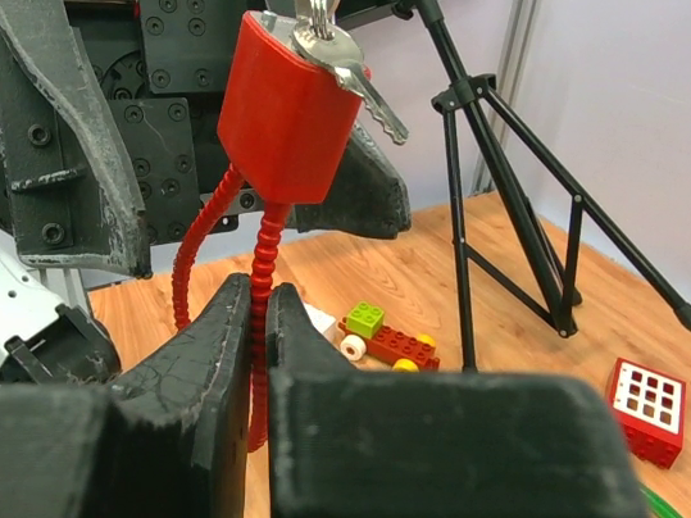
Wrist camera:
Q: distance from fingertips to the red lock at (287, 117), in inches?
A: 2.3 in.
